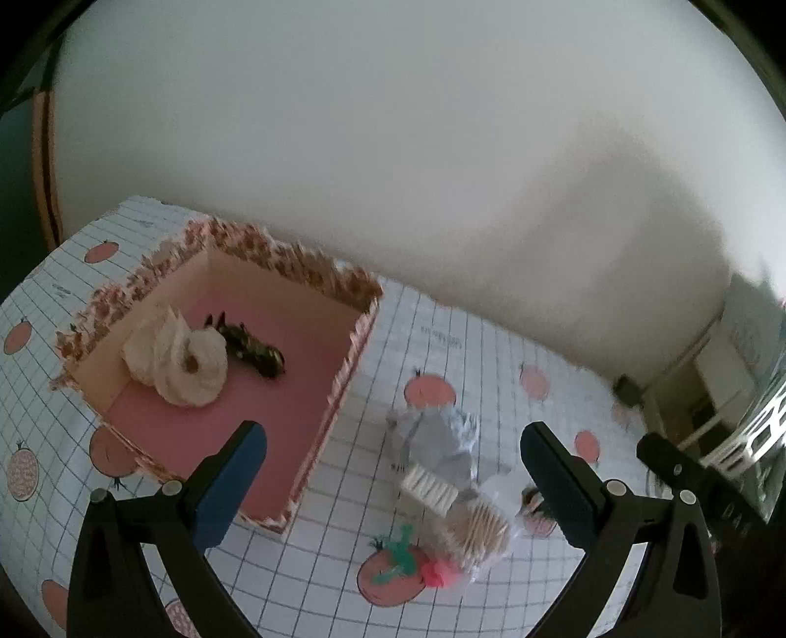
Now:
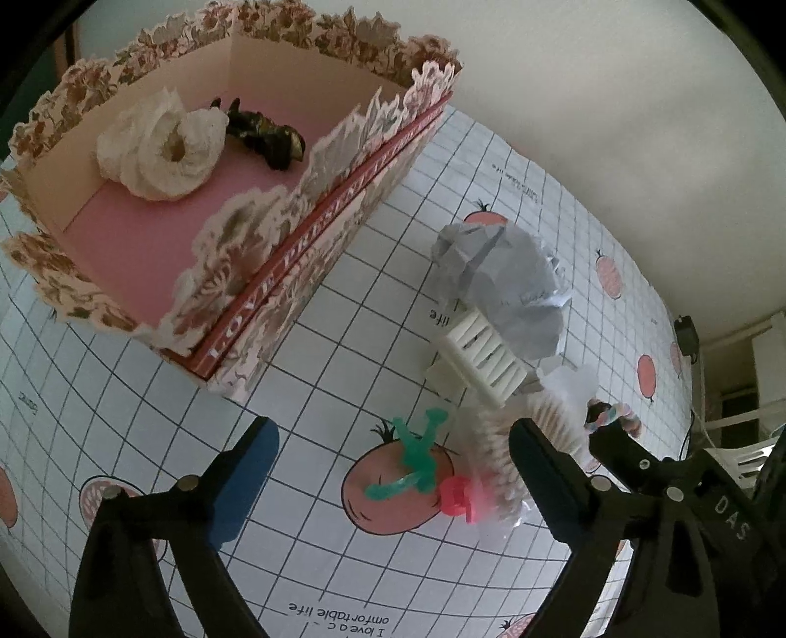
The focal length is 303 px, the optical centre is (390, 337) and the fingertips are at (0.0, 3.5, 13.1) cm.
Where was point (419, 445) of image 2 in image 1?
[399, 547]
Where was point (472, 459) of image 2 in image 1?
[436, 549]
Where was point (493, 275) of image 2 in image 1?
[422, 442]
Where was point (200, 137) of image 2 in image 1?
[209, 357]
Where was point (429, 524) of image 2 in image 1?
[421, 595]
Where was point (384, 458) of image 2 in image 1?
[380, 559]
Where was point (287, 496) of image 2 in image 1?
[323, 592]
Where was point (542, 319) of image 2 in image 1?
[458, 459]
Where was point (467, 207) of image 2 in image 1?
[406, 376]
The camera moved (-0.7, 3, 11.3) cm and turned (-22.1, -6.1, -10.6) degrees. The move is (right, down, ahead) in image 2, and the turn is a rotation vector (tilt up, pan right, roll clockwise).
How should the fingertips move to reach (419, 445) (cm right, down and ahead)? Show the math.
In image 1: (399, 547)
Lens distortion: too large to triangulate
Depth by eye ~ 17.8 cm
Right of the camera ~ 1.7 cm
Down from the camera ~ 6.6 cm
Offset = (right, down, depth) - fingertips = (1.7, 6.6, 17.8) - (0.0, 3.5, 13.1) = (1.7, 3.1, 4.7) cm
If I closed now, would that point be between the fingertips? no
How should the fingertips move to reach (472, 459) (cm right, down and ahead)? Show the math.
In image 1: (436, 549)
Lens distortion: too large to triangulate
Depth by eye ~ 16.6 cm
Right of the camera ~ 4.9 cm
Down from the camera ~ 7.3 cm
Offset = (right, down, depth) - fingertips = (4.9, 7.3, 16.6) - (0.0, 3.5, 13.1) = (4.9, 3.8, 3.5) cm
If I closed now, would that point be between the fingertips? no
